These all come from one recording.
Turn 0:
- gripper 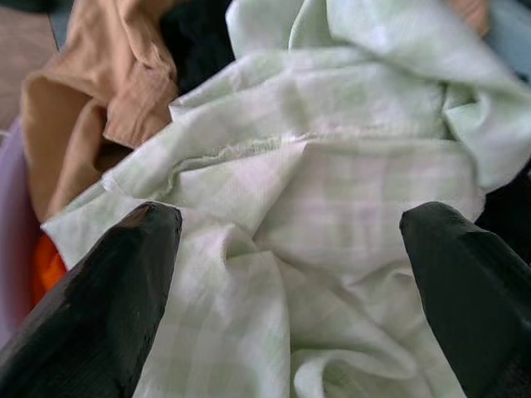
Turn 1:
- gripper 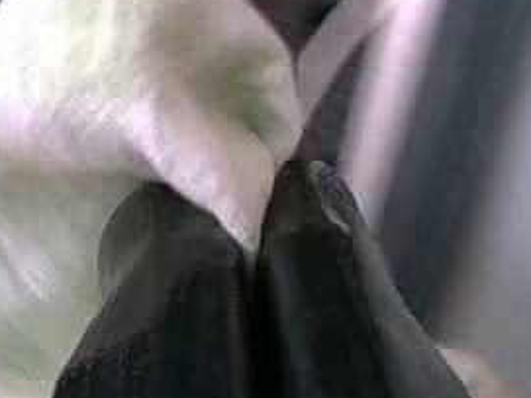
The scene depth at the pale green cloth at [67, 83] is 3.1 in.
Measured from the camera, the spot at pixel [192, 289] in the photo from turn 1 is 2.6 in away.
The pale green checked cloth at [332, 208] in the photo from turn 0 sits 6.1 in from the camera.
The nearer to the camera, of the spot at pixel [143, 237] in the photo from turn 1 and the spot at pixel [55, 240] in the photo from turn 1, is the spot at pixel [143, 237] in the photo from turn 1.
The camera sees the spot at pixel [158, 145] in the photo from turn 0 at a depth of 6.1 in.
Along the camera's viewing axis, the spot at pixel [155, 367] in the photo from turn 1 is 2.4 in out.
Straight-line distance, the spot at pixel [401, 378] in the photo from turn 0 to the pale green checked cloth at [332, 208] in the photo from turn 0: 3.0 in.
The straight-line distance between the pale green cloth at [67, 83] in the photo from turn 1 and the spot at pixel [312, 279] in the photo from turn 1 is 1.3 in.
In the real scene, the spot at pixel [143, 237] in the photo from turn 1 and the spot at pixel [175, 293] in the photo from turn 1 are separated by 0.3 in, point to point.
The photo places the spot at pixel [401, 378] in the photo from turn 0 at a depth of 5.6 in.
